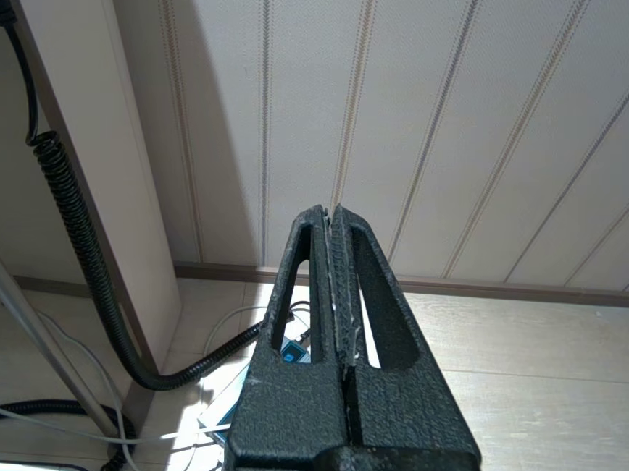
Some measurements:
What is the Euclidean distance between the panelled wall @ <511, 121> and point <450, 354>? 46.8 centimetres
Is point <475, 116> more than 100 centimetres from where the picture was taken? no
What's the depth of the panelled wall @ <511, 121> in this frame? 70.6 centimetres
How far does the camera sit from point <281, 101>? 68.9 centimetres
If I'm looking through this camera, how far away is point <256, 62>? 64.5 centimetres
Could you estimate how far point <315, 182> is from the camera? 81.0 centimetres
If you measured from the camera, would point <88, 215> or point <450, 354> be closer? point <88, 215>
